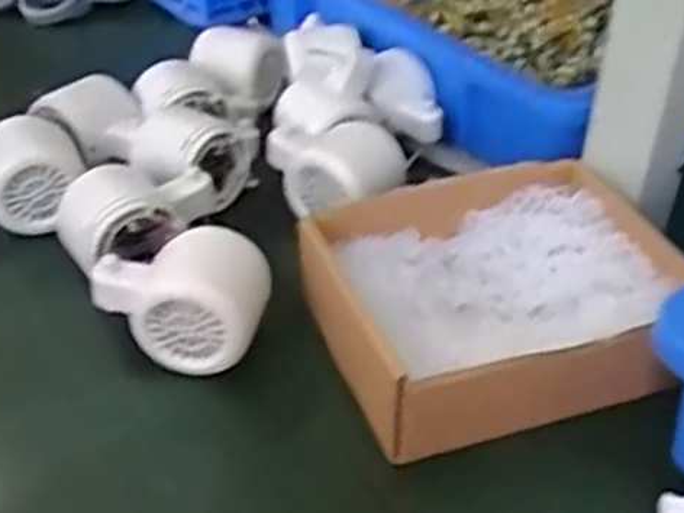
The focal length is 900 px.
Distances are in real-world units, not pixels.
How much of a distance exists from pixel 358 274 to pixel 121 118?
0.22 metres

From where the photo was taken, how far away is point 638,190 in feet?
1.57

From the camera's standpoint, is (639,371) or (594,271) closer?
(639,371)

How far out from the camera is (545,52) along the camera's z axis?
2.366 feet

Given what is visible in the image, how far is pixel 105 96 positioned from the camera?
23.24 inches

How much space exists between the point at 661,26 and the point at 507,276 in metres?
0.14

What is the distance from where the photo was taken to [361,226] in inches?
18.91

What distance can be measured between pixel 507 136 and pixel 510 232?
12.2cm

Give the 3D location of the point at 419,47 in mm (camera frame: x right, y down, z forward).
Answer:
(54, -146, 626)

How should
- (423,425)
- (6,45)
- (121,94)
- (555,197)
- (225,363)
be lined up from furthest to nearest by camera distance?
(6,45) → (121,94) → (555,197) → (225,363) → (423,425)

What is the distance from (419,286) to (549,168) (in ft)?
0.33

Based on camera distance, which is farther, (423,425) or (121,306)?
(121,306)

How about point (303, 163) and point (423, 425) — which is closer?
point (423, 425)

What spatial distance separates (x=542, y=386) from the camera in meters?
0.40

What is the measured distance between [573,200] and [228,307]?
0.20 metres

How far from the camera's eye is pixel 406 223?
48.8 centimetres

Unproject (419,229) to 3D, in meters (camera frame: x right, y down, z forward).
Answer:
(0.042, -0.015, 0.489)

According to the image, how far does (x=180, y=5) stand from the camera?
0.80 metres

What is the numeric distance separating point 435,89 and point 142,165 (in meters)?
0.20

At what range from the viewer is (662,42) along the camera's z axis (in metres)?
0.43

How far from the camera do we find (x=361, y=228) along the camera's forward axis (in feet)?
1.57

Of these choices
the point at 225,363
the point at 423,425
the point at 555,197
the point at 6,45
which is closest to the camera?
the point at 423,425

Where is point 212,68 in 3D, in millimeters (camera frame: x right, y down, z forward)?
(-92, -133, 635)
